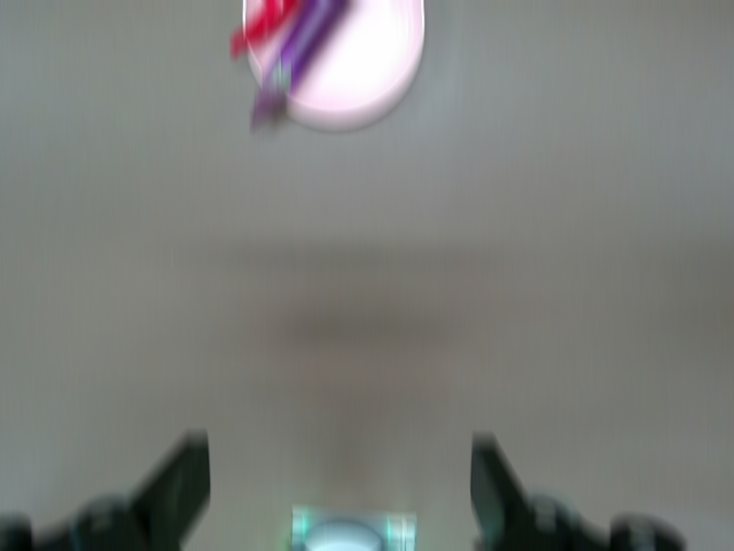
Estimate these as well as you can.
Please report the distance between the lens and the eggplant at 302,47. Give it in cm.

45.9

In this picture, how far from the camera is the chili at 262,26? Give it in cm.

47.1

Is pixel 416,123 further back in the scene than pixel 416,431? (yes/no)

no

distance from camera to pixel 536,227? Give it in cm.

56.2

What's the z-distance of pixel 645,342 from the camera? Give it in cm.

60.3

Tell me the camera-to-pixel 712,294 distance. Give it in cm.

58.4

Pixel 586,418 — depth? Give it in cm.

63.6

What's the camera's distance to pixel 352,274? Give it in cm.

58.0

